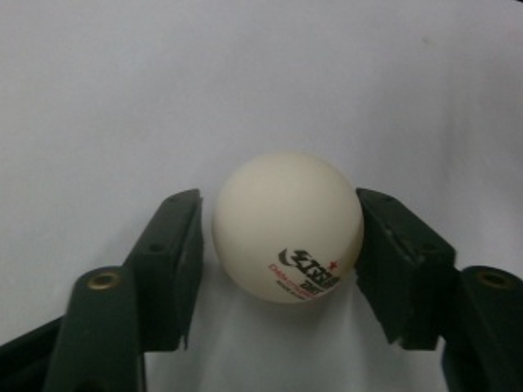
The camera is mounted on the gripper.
the ball at x=287, y=225 est. width ... 3 cm
nearer to lens (the ball at x=287, y=225 / the tabletop at x=59, y=97) ... the ball
